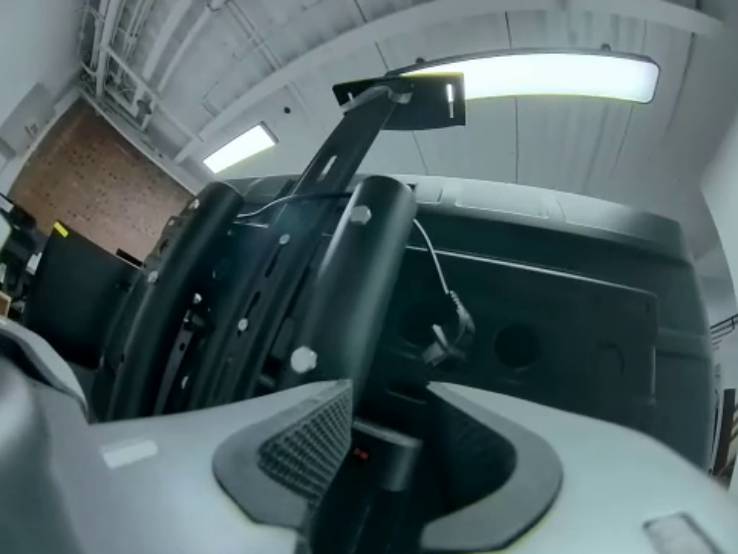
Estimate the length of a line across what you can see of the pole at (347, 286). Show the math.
Actual span ≈ 4.4 cm
Edges: (317, 276), (390, 301)
Span in the image = √((390 − 317)² + (301 − 276)²) = 77 px
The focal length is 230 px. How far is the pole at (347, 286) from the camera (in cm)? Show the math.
Distance = focal length × actual span ÷ span in the image = 230 × 4.4 ÷ 77 = 13.1 cm
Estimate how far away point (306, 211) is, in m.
0.222
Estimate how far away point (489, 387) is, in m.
0.129
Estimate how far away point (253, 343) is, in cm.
17.0
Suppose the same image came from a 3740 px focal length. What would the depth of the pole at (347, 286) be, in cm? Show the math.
Distance = focal length × actual span ÷ span in the image = 3740 × 4.4 ÷ 77 = 213.7 cm
